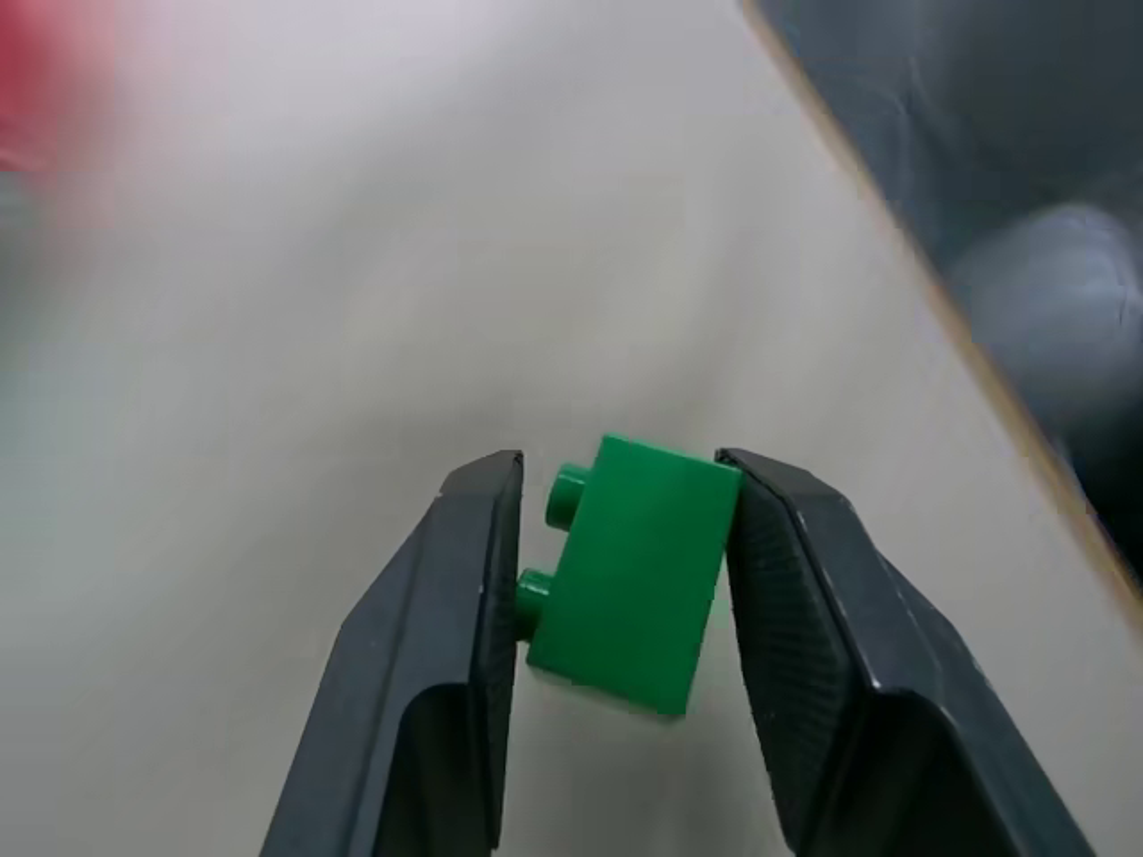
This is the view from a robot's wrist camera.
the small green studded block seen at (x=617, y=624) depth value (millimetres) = 80
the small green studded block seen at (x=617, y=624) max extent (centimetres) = 3
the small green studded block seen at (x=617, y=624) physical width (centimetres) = 2
